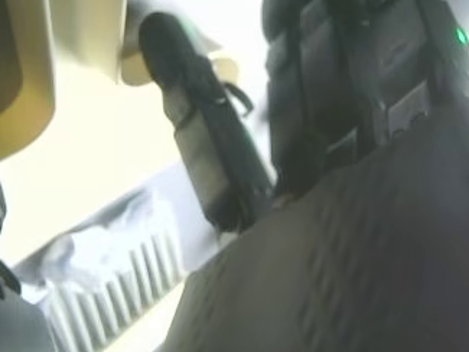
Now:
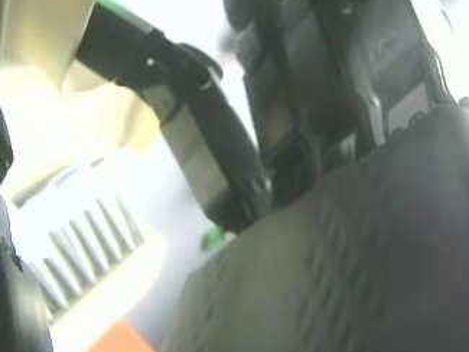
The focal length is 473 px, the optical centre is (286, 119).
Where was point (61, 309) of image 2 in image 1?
[115, 335]
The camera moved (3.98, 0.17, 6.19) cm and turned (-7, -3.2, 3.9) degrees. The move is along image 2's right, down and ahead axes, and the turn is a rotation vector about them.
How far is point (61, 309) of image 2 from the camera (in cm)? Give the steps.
Match in image 1: (115, 335)
Lens distortion: small
Corrected for the turn = (115, 335) rotated by (7, 3.2, -3.9) degrees = (164, 275)
Disparity in x = 164 - 61 = 103 px
Pixels from centre = 164 - 286 = -122 px
Depth = (focal length · move right - pixels from centre · move ahead) / disparity = (473 · 3.98 - (-122) · 6.19) / 103 = (1882.54 - (-755.18)) / 103 = 2637.72 / 103 = 25.6 cm
